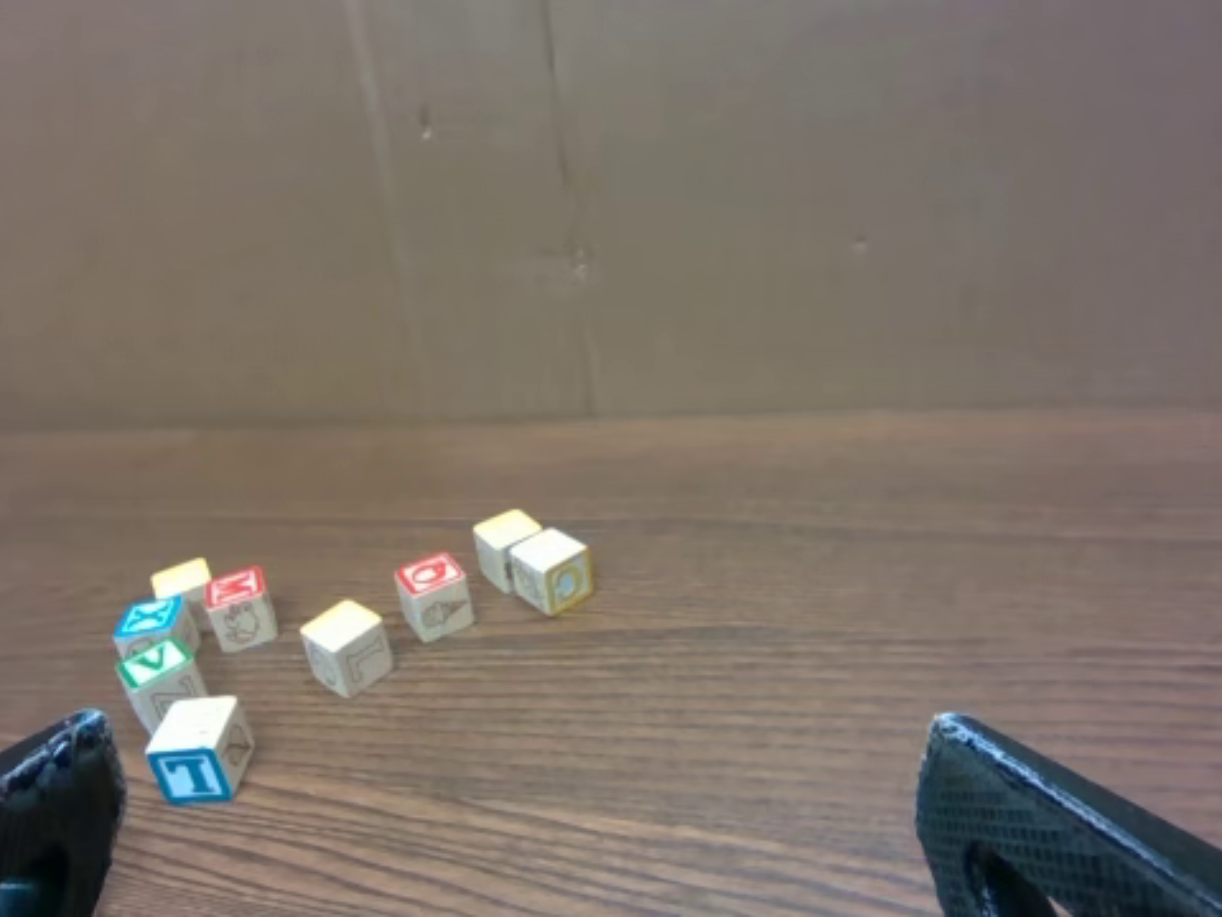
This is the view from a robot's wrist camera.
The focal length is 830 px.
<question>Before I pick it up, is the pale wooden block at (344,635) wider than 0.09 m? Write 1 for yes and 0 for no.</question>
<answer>0</answer>
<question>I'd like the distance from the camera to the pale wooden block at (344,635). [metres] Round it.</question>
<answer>0.39</answer>
